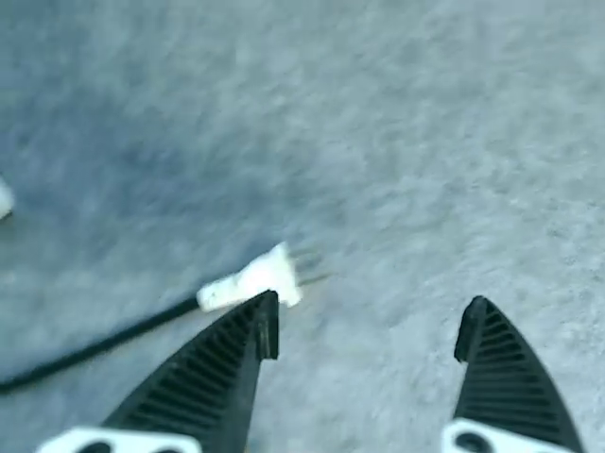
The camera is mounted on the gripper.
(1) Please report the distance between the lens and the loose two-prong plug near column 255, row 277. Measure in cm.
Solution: About 18.4 cm
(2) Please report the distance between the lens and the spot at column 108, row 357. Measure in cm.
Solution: About 18.6 cm
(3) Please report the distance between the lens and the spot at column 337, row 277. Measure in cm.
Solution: About 18.6 cm
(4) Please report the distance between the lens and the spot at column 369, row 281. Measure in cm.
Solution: About 18.7 cm
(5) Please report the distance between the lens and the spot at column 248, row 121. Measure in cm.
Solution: About 17.7 cm
